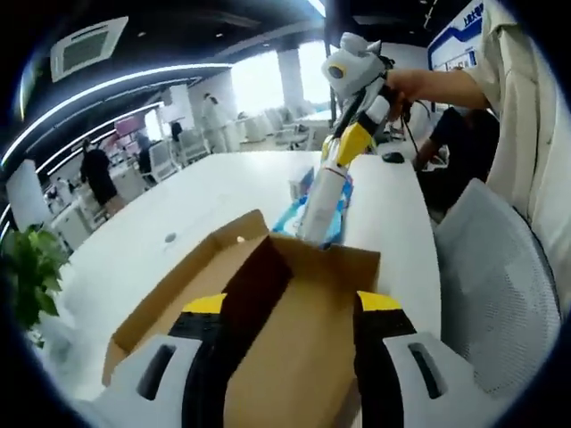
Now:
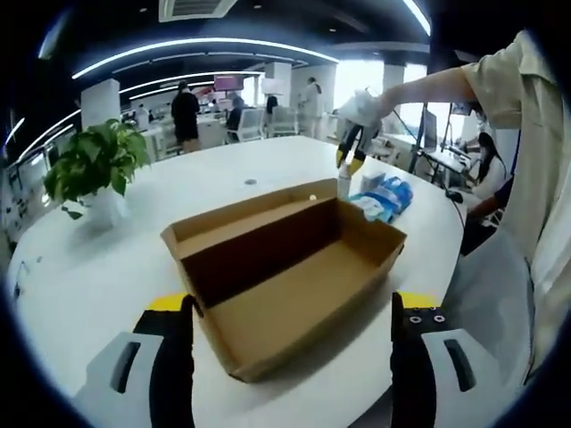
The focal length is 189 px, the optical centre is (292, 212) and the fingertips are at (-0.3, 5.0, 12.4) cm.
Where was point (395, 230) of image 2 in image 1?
[365, 252]
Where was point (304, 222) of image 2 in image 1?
[249, 277]
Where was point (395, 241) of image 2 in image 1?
[367, 262]
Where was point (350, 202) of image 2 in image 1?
[288, 235]
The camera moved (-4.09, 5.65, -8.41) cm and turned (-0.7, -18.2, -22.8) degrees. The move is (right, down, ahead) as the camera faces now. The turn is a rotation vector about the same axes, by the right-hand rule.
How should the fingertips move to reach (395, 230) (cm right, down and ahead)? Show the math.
In image 1: (365, 252)
Lens distortion: significant, but it mostly cancels in the depth
Corrected for the turn = (365, 252) rotated by (0.7, 18.2, 22.8) degrees = (417, 299)
Disparity in y = 299 - 230 = 69 px
Pixels from centre = 299 - 212 = 87 px
Depth = (focal length * move down - pixels from centre * move ahead) / disparity = (189 * 5.65 - 87 * (-8.41)) / 69 = (1067.85 - (-731.67)) / 69 = 1799.52 / 69 = 26.1 cm
Right of the camera ~ 16.0 cm
Down from the camera ~ 2.8 cm
From the fingertips = (right, down, depth) - fingertips = (16.0, 2.8, 26.1) - (-0.3, 5.0, 12.4) = (16.3, -2.2, 13.7) cm
If I closed now, would that point be between the fingertips? no
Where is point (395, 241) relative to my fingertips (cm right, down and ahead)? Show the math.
In image 1: (367, 262)
Lens distortion: significant, but it mostly cancels in the depth
Corrected for the turn = (367, 262) rotated by (0.7, 18.2, 22.8) degrees = (415, 311)
Disparity in y = 311 - 241 = 70 px
Pixels from centre = 311 - 212 = 99 px
Depth = (focal length * move down - pixels from centre * move ahead) / disparity = (189 * 5.65 - 99 * (-8.41)) / 70 = (1067.85 - (-832.59)) / 70 = 1900.44 / 70 = 27.1 cm
Right of the camera ~ 16.7 cm
Down from the camera ~ 4.6 cm
From the fingertips = (right, down, depth) - fingertips = (16.7, 4.6, 27.1) - (-0.3, 5.0, 12.4) = (17.0, -0.4, 14.7) cm
If I closed now, would that point be between the fingertips? no
